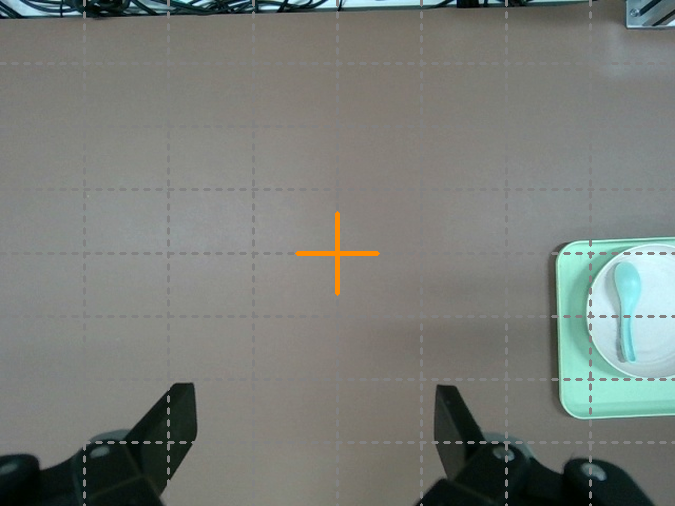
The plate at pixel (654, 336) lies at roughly 603 mm from the camera.
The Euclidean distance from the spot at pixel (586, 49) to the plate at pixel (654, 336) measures 444 mm.
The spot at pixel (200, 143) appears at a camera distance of 609 mm.
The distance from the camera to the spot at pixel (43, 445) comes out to 610 mm.
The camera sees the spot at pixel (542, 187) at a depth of 613 mm.
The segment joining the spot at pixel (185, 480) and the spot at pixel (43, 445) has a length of 218 mm.
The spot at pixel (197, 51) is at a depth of 608 mm.
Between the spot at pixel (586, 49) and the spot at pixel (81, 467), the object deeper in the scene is the spot at pixel (586, 49).
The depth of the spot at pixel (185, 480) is 612 mm.
